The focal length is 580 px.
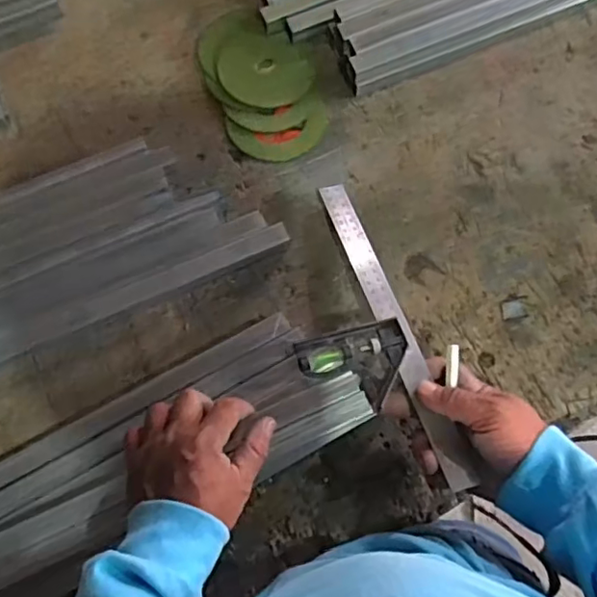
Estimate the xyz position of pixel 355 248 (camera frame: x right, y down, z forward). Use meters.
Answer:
(0.053, -0.046, 0.538)

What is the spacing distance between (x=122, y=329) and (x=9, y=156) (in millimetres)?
229

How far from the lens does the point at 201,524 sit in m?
0.409

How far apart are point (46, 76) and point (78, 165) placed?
0.129 meters

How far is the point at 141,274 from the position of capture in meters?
0.560

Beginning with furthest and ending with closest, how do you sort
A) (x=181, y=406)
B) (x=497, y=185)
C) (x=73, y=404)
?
(x=497, y=185) > (x=73, y=404) > (x=181, y=406)

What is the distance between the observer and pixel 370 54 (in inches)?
23.32

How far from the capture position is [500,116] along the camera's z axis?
60.6 cm

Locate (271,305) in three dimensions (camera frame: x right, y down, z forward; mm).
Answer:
(-26, 7, 557)

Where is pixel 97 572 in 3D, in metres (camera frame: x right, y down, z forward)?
(-0.129, 0.176, 0.373)

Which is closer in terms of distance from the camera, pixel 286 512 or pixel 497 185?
pixel 286 512

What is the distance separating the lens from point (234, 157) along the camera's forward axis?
0.599 metres

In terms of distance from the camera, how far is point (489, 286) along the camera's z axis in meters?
0.555

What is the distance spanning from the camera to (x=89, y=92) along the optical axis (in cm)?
62.1

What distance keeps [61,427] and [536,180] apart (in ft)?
1.689

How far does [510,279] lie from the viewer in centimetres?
55.6

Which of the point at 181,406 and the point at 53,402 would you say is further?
the point at 53,402

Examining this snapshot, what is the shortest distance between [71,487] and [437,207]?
0.423 metres

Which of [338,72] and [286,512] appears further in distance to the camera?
[338,72]

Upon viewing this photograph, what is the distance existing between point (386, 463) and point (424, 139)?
1.066 feet

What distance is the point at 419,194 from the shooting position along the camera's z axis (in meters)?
0.584

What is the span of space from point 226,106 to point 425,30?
0.734 feet

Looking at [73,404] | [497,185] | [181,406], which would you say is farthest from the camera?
[497,185]
